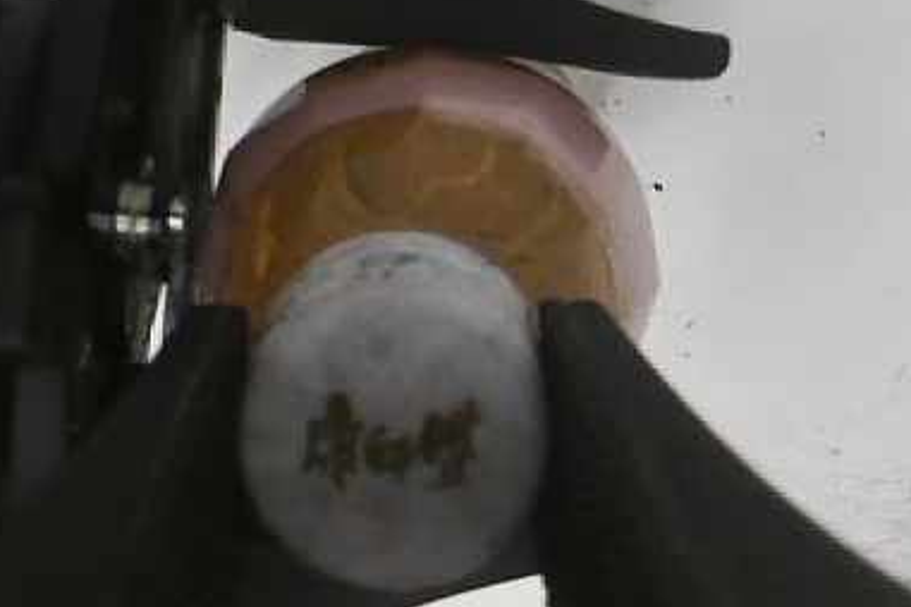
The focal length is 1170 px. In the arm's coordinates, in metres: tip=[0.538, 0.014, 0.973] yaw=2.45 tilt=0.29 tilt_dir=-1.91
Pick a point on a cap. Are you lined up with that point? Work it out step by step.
Cap: at (388, 409)
Going straight down, the gripper lands at: (398, 392)
Offset right in the image ≈ 0.001 m
Offset up in the image ≈ 0.006 m
Image right, in the arm's axes = (cos(yaw), sin(yaw)) = (cos(2.45), sin(2.45)) = (-0.770, 0.638)
Image up, in the arm's axes = (-sin(yaw), cos(yaw)) = (-0.638, -0.770)
Move = offset right × image right + offset up × image up = 0.001 × (-0.770, 0.638) + 0.006 × (-0.638, -0.770) = (-0.005, -0.004) m
New position = tip + move = (0.538, 0.014) + (-0.005, -0.004) = (0.533, 0.010) m
Distance to move = √((-0.005)² + (-0.004)²) = 0.006 m
Lined up (within 0.02 m)? 0.006 < 0.02, so yes
